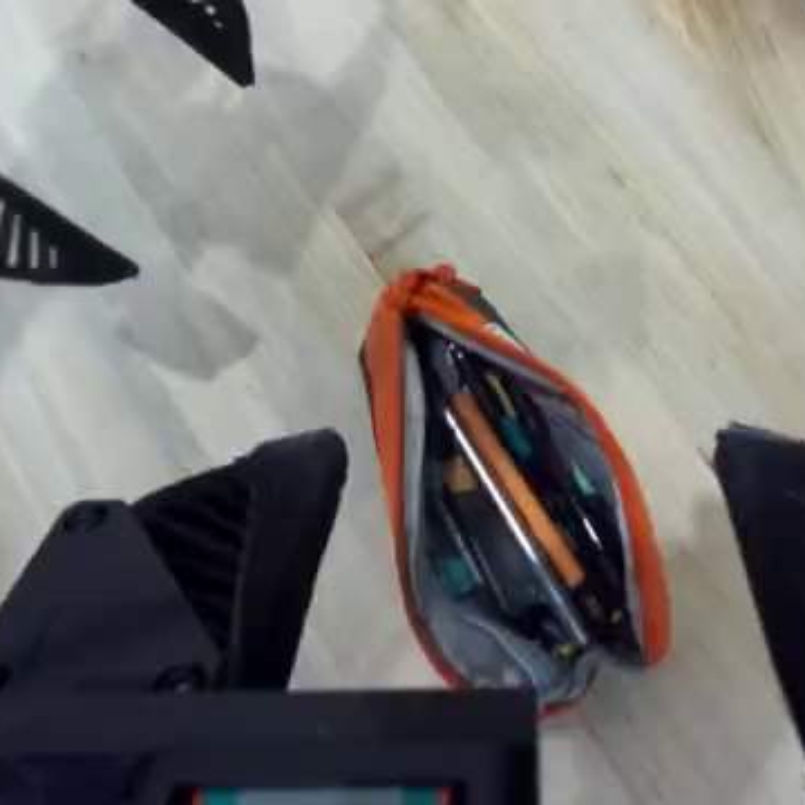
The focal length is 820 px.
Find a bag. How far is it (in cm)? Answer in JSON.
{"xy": [526, 548], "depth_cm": 40.1}
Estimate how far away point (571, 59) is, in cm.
49.0
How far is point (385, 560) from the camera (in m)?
0.445
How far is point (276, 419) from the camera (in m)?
0.460
